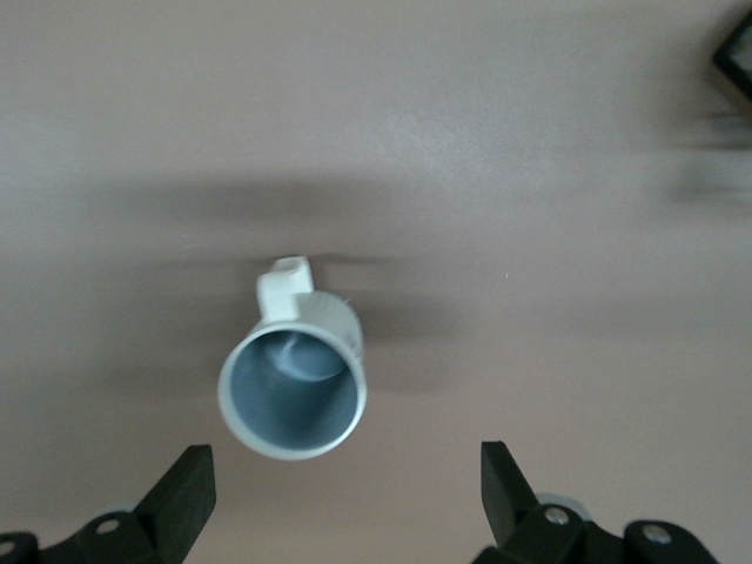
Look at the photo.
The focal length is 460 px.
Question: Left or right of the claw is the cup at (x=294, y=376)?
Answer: left

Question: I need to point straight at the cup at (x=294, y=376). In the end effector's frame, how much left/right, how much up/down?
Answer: left by 5.3cm, down by 3.3cm

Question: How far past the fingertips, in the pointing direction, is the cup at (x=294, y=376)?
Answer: 18.4cm

